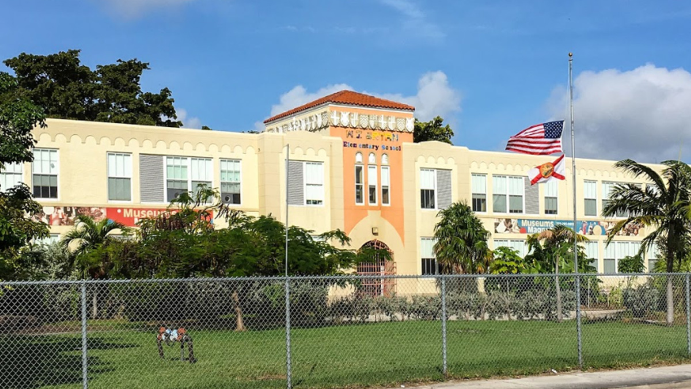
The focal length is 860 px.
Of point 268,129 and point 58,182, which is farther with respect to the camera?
point 268,129

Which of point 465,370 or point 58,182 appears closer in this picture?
point 465,370

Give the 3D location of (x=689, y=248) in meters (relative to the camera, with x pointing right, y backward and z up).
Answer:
(10.97, -27.44, -1.71)

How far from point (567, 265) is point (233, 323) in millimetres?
19196

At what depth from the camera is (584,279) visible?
1165 inches

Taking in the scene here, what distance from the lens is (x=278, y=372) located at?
1482cm

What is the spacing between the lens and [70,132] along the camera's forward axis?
3183 cm

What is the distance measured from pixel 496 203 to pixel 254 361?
27359 millimetres

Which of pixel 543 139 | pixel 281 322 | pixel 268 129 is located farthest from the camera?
pixel 268 129

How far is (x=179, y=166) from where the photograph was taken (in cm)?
3409

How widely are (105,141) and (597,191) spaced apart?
84.6 feet

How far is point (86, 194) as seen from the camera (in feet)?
105

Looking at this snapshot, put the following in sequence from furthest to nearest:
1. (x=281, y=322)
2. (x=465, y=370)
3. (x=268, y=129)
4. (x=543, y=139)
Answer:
(x=268, y=129) > (x=543, y=139) > (x=281, y=322) > (x=465, y=370)

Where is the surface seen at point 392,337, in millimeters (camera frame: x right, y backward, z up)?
(1031, -18891, -3136)

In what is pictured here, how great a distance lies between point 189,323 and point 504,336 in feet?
24.9

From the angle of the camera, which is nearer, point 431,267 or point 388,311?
point 388,311

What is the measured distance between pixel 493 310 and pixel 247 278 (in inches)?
548

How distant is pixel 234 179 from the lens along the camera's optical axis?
35.2m

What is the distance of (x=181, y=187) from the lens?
3403 centimetres

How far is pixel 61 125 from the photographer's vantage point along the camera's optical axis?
31641 mm

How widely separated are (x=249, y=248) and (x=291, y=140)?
1200 cm

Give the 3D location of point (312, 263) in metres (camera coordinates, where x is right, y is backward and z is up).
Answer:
(-0.99, -25.73, -2.05)

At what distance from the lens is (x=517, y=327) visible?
22594 millimetres
